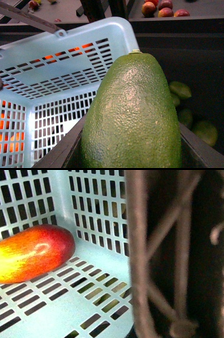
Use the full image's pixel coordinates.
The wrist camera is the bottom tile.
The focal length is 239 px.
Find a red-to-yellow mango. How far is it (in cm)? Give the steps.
Position in the image: (25, 253)
Edge pixels: (17, 233), (35, 276)
Span in the image = sqrt((35 - 17)^2 + (276 - 233)^2) = 47 px
True span ≈ 5.7 cm
Distance = focal length * true span / span in the image = 239 * 5.7 / 47 = 29.0 cm
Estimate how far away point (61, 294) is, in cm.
27.9
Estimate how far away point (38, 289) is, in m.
0.285
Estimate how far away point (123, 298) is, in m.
0.281
